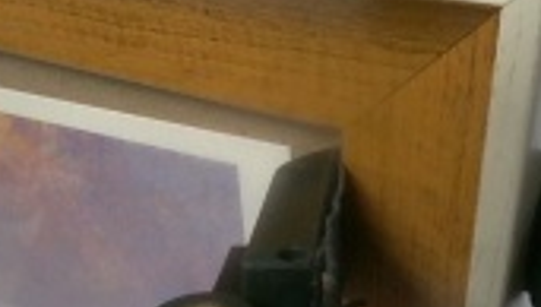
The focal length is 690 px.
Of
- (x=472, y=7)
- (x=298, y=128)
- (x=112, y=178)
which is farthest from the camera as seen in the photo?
(x=112, y=178)

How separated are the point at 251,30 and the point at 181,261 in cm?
5.0

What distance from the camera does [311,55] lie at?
9.0cm

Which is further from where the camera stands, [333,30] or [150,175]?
[150,175]

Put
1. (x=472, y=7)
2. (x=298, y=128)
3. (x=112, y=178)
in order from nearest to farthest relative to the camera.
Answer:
(x=472, y=7), (x=298, y=128), (x=112, y=178)

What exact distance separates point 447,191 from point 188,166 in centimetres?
4.3

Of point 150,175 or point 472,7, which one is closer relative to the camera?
point 472,7

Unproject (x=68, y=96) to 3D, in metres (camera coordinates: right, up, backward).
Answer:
(-0.032, 0.009, -0.117)

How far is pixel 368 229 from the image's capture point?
9.4 centimetres

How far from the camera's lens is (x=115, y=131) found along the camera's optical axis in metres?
0.113

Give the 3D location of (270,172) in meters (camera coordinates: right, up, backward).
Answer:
(0.000, -0.003, -0.102)

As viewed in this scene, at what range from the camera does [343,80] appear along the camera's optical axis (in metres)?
0.089

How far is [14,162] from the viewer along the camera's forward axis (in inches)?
5.49

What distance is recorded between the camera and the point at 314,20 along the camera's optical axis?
8.7cm

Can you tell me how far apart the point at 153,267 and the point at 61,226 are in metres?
0.023

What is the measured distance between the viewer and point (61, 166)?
0.424 ft

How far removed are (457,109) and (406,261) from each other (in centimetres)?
2.3

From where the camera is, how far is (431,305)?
0.091 metres

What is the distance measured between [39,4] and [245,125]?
3.8 centimetres

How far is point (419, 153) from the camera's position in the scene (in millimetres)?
85

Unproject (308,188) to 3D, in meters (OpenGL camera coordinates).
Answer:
(0.005, -0.004, -0.086)

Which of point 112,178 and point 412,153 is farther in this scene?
point 112,178
